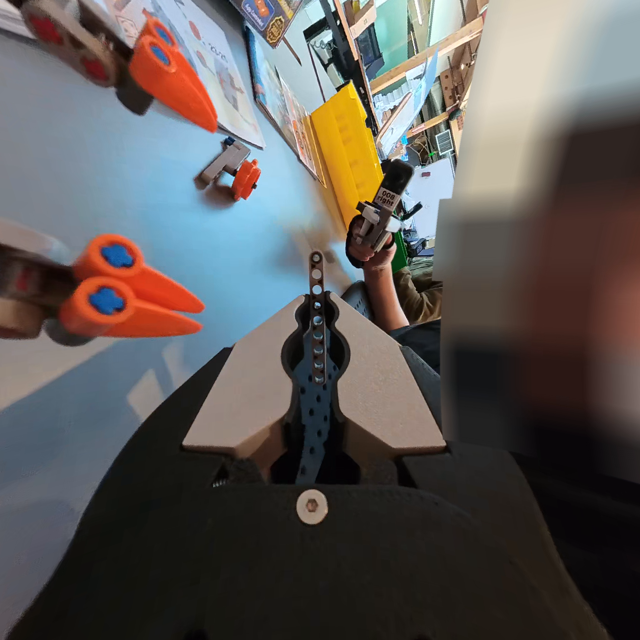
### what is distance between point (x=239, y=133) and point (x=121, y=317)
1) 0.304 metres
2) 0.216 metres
1

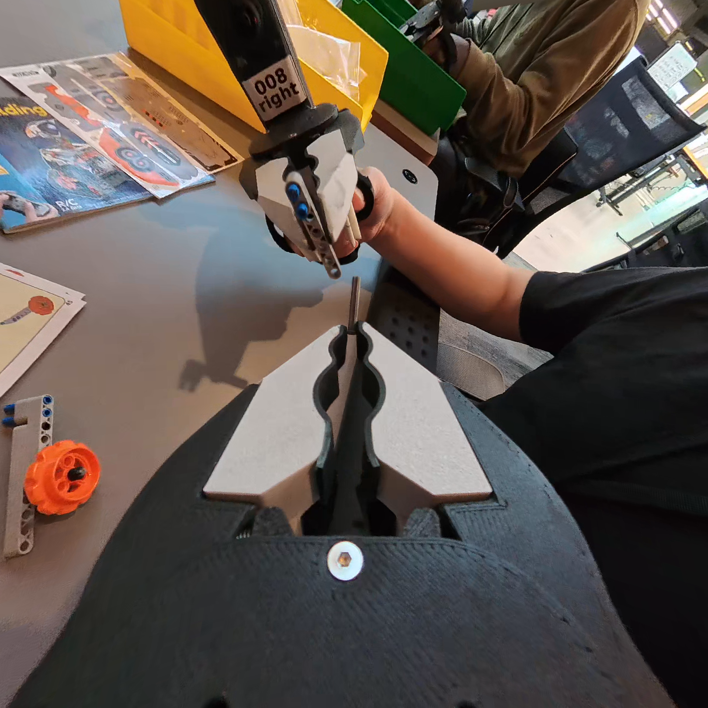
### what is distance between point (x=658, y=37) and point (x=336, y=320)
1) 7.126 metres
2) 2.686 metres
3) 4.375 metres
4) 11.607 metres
1

